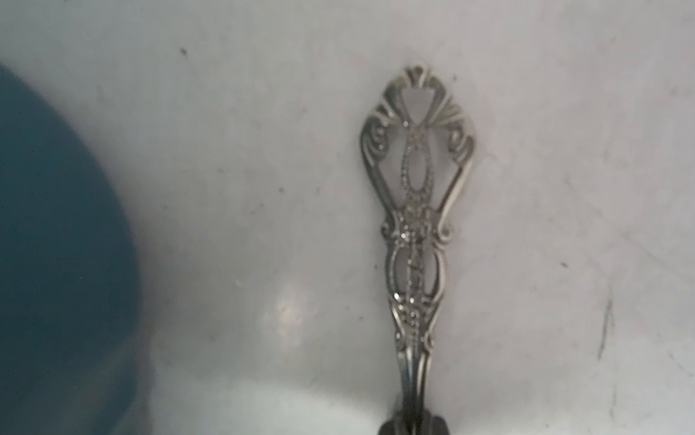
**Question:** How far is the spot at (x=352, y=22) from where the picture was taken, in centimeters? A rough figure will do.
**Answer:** 7

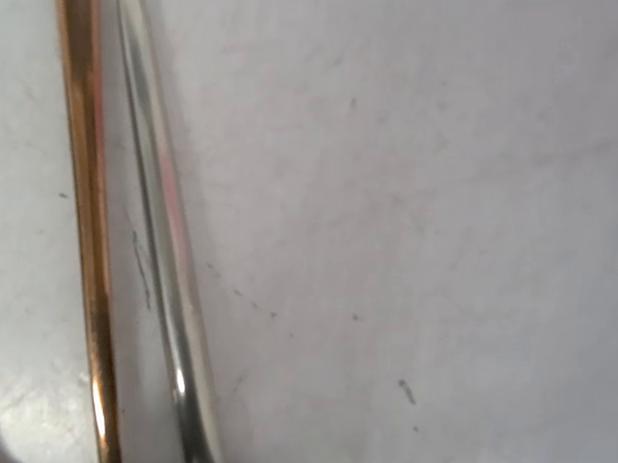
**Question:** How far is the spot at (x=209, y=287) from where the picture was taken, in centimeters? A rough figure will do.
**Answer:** 8

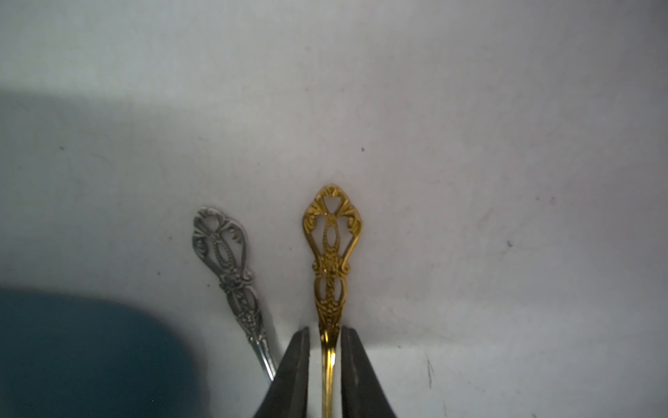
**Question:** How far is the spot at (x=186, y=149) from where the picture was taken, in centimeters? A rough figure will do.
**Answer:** 8

